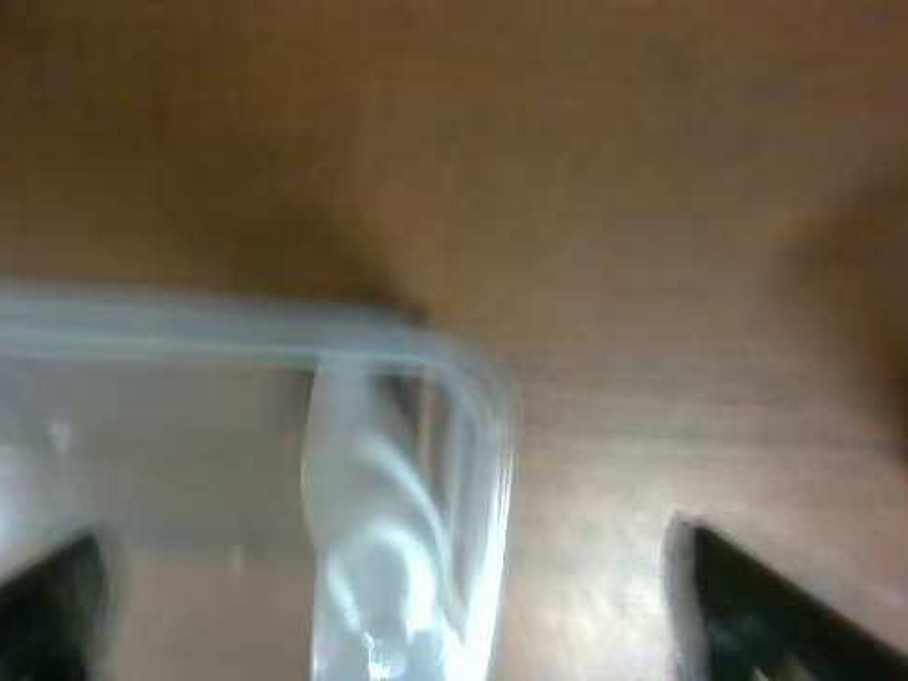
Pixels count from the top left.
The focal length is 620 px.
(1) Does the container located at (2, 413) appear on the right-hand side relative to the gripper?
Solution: No.
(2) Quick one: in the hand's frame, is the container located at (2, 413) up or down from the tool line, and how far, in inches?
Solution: 2.3 down
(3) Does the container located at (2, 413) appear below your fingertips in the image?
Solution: No.
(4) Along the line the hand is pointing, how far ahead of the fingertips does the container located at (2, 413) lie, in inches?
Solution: 5.5
